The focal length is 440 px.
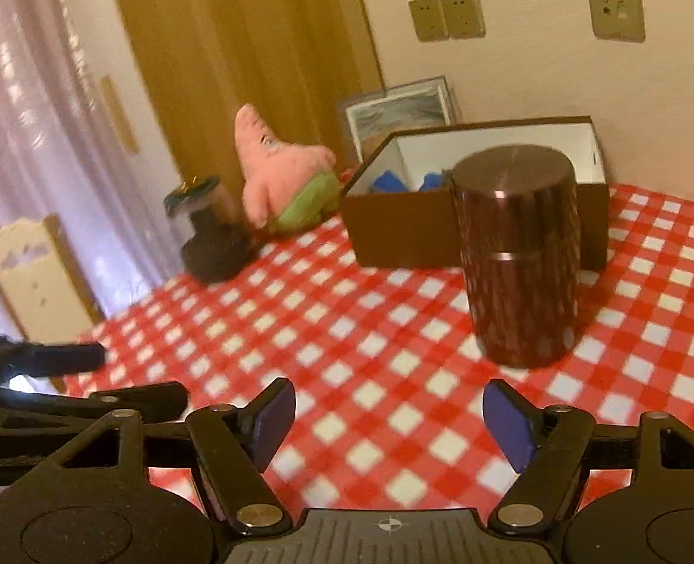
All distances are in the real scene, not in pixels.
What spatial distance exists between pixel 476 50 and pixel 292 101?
366mm

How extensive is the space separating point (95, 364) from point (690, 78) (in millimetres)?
723

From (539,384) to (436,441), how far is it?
0.109 metres

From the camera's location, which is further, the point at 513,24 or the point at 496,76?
the point at 496,76

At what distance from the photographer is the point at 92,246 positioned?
1410 mm

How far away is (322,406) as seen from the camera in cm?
43.8

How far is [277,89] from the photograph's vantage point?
0.801 metres

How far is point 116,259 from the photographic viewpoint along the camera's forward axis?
57.64 inches

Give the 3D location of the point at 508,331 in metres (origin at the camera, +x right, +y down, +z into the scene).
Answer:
(0.142, 0.044, 0.373)

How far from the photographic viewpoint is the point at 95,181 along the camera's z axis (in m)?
1.340

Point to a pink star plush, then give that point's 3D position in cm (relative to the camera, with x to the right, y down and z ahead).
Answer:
[278,173], at (-11.5, -17.7, 71.6)

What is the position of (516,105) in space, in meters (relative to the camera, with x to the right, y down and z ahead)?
(0.293, -0.314, 0.704)

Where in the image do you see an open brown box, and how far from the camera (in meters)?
(409,233), 0.549 meters

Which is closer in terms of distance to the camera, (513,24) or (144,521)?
(144,521)

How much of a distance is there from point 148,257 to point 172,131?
95.4cm

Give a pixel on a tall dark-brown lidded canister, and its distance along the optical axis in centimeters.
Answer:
[519, 257], 32.6 centimeters

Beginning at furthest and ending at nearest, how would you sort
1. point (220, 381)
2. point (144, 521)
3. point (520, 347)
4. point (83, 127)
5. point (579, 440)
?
1. point (83, 127)
2. point (220, 381)
3. point (520, 347)
4. point (579, 440)
5. point (144, 521)

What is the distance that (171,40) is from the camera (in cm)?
64.8

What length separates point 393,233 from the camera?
0.560m

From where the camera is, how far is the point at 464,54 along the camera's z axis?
0.724 meters
